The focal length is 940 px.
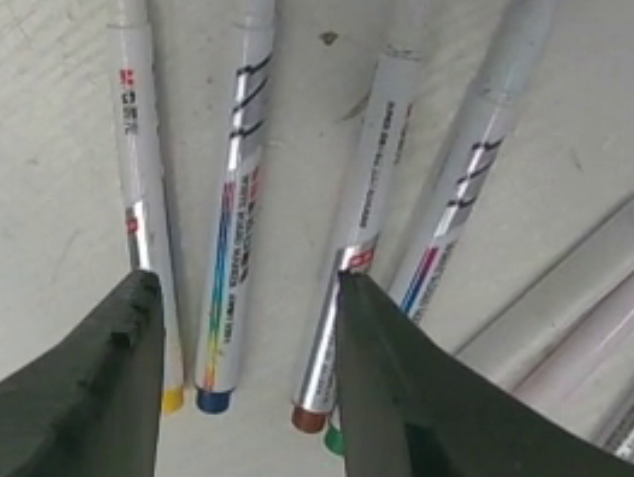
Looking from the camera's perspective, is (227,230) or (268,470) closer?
(227,230)

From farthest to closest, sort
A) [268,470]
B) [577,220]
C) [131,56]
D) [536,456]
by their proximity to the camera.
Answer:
[268,470]
[577,220]
[131,56]
[536,456]

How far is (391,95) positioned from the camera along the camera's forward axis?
0.684 ft

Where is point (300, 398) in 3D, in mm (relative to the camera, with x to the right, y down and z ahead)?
(-5, 41, 247)

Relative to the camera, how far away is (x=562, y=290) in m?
0.230

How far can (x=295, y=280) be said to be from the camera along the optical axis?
0.236 meters

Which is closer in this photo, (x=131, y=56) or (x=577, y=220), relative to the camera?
(x=131, y=56)

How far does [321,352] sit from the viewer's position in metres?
0.240

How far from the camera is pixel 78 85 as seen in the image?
0.711ft

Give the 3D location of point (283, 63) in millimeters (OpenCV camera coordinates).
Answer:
(-8, -40, 214)

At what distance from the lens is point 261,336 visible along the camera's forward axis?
0.797ft

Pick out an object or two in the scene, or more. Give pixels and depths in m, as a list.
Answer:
- bare-tipped pens [247,126]: 0.211 m

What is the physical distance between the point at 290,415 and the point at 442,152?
82mm

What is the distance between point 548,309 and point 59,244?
12.1 cm

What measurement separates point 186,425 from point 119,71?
0.325 ft

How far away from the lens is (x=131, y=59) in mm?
208

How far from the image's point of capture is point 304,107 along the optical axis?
21.8 centimetres

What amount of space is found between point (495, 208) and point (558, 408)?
0.184 feet
